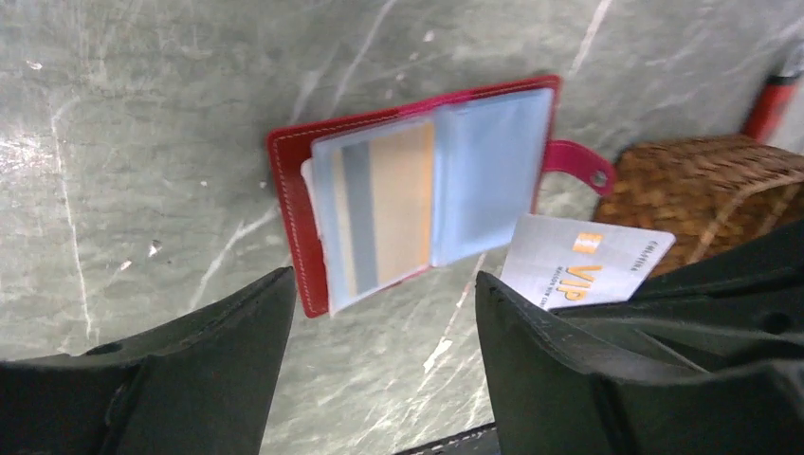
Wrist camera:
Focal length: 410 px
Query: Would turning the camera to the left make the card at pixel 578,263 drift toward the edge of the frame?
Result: Yes
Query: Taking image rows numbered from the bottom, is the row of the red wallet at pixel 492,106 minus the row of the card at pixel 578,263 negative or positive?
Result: Positive
